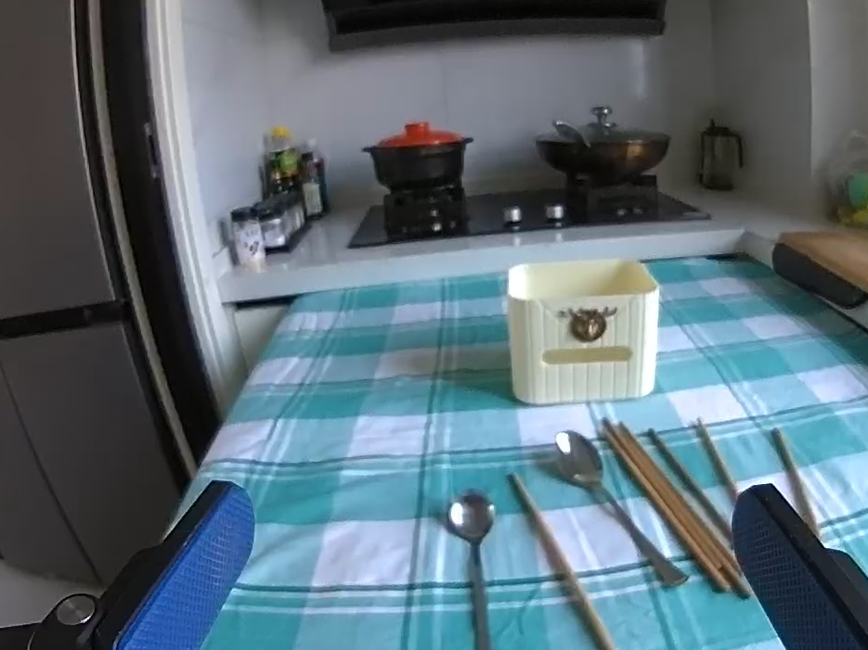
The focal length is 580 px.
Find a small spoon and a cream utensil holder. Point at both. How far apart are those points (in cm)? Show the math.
Small spoon: at (578, 462), depth ~ 50.4 cm
Cream utensil holder: at (584, 324), depth ~ 58.6 cm
Offset across the image ~ 12.6 cm
Depth offset = 58.6 - 50.4 = 8.2 cm
Distance = sqrt(offset across the image**2 + depth offset**2) = sqrt(12.6**2 + 8.2**2) = 15.0 cm
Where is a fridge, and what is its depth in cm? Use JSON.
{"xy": [1, 244], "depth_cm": 84.7}
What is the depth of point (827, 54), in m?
1.004
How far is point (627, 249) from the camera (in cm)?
104.1
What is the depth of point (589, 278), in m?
0.693
